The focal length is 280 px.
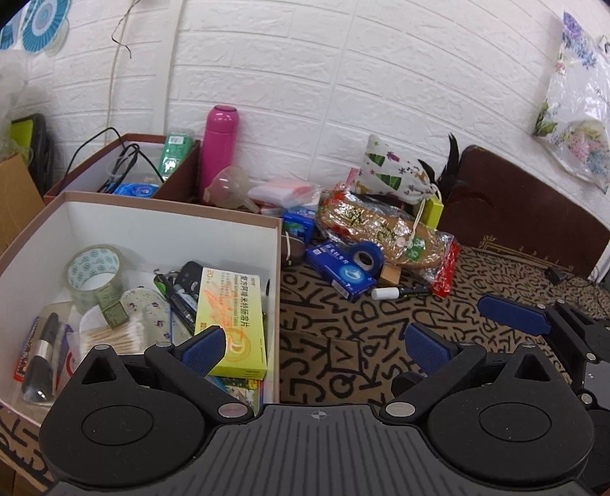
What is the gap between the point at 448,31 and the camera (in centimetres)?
38.8

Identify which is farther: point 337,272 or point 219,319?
point 337,272

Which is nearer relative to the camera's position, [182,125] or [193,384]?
[193,384]

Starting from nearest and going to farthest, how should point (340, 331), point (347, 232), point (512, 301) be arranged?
point (512, 301) < point (340, 331) < point (347, 232)

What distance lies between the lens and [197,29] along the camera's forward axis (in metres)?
0.376

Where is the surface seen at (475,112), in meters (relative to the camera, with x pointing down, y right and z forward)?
(-0.324, 0.352, 0.495)

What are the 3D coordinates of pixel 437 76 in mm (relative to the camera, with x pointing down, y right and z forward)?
(-371, 245, 455)

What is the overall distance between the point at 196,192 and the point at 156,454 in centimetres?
57.0

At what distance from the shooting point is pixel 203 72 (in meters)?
0.435

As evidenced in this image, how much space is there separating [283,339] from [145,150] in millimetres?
476

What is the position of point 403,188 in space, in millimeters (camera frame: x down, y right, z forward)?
(-117, 144, 447)

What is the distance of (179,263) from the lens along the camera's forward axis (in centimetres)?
33.9

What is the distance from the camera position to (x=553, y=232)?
2.163ft

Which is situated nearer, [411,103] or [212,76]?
[212,76]

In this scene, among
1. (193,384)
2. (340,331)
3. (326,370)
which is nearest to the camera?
(193,384)

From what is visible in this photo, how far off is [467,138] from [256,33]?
0.493 meters

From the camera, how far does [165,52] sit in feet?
1.276

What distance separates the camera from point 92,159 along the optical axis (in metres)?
0.369

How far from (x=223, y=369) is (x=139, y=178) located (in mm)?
404

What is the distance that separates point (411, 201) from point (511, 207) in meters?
0.378

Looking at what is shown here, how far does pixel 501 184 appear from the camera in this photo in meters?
0.579

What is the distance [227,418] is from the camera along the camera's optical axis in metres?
0.057

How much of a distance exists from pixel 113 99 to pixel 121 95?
0.074 feet
